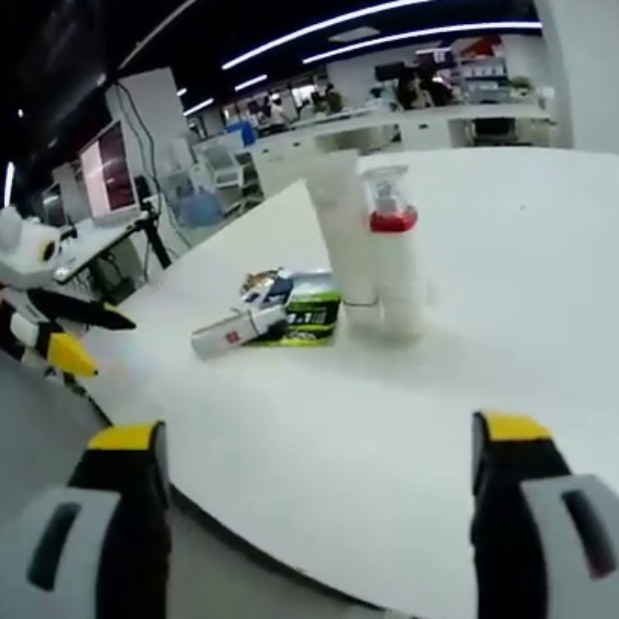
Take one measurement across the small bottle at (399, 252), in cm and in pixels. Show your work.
Real span ≈ 3.8 cm
Opposite edges: (373, 256), (416, 250)
Span in the image = √((416 − 373)² + (256 − 250)²) = 43 px
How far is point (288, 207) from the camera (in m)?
0.812
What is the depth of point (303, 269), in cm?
49.3
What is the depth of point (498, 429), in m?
0.078
